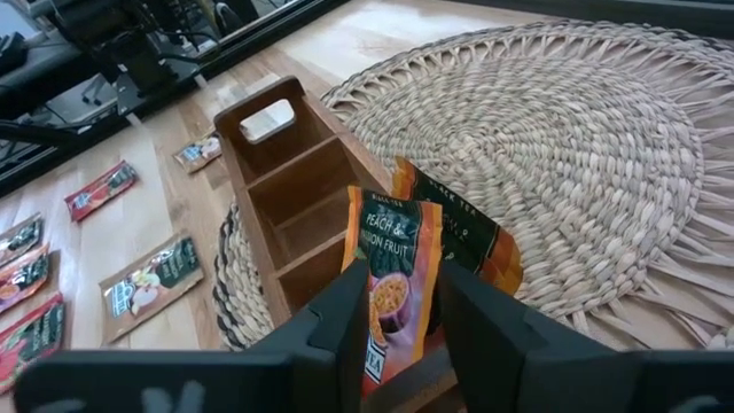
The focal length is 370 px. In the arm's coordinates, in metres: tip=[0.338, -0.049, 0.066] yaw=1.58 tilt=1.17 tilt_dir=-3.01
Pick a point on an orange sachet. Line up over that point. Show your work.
Orange sachet: at (390, 275)
Where the gripper would land: (411, 291)
Gap right in the image ≈ -0.007 m
Gap up in the image ≈ 0.009 m
Image right, in the arm's axes = (cos(yaw), sin(yaw)) = (cos(1.58), sin(1.58)) = (-0.009, 1.000)
Image up, in the arm's axes = (-sin(yaw), cos(yaw)) = (-1.000, -0.009)
Move = gap right × image right + gap up × image up = -0.007 × (-0.009, 1.000) + 0.009 × (-1.000, -0.009) = (-0.009, -0.007) m
New position = tip + move = (0.338, -0.049) + (-0.009, -0.007) = (0.329, -0.056) m
Length of the move = √((-0.009)² + (-0.007)²) = 0.011 m
Already lined up (within 0.02 m)? 0.011 < 0.02, so yes
